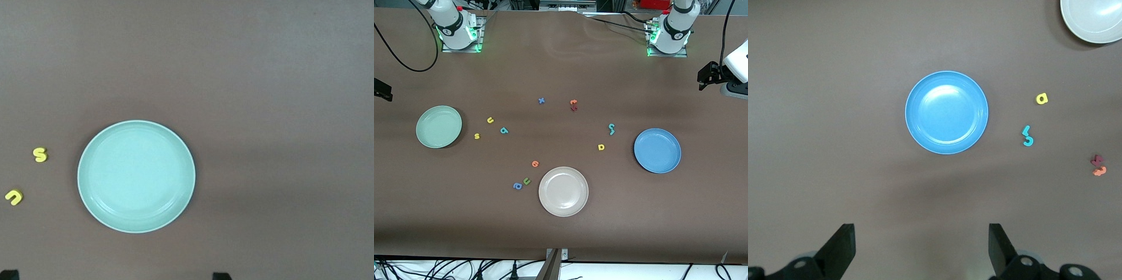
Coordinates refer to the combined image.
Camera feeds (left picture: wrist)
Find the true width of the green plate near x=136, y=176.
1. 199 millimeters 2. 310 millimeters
1.

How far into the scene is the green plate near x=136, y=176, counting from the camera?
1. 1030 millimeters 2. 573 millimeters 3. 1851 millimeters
2.

